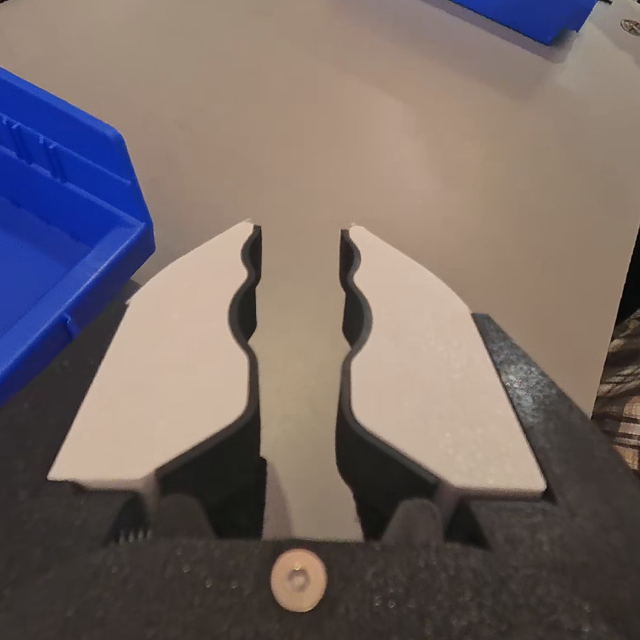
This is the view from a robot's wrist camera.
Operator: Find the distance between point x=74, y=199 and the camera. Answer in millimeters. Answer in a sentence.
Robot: Point x=74, y=199 appears at a camera distance of 243 mm.
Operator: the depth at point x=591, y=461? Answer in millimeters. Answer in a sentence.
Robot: In this image, the depth of point x=591, y=461 is roughly 71 mm.
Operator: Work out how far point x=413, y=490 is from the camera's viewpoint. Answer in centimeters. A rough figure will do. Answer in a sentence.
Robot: In this image, the depth of point x=413, y=490 is roughly 7 cm.
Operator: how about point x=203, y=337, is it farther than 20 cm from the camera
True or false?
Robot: False.
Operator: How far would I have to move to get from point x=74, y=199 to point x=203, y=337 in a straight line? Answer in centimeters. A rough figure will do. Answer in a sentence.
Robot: distance from point x=74, y=199 to point x=203, y=337 is roughly 21 cm
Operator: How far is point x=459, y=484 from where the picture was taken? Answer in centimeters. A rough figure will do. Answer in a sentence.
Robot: The distance between the lens and point x=459, y=484 is 7 cm.
